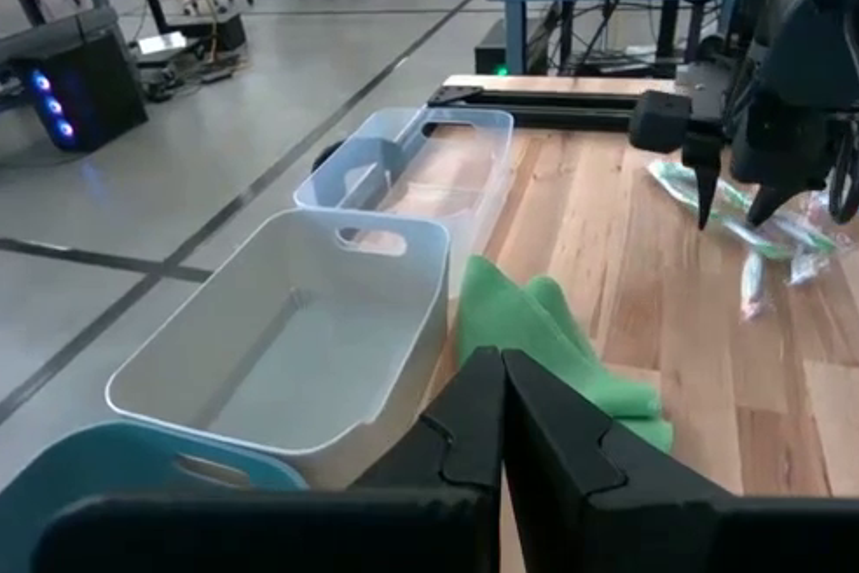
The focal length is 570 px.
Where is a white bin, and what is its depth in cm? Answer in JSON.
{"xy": [283, 367], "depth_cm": 39.7}
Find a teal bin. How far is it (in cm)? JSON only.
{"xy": [121, 456], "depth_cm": 27.5}
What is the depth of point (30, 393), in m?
1.626
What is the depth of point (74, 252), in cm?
224.0
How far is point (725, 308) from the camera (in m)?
0.414
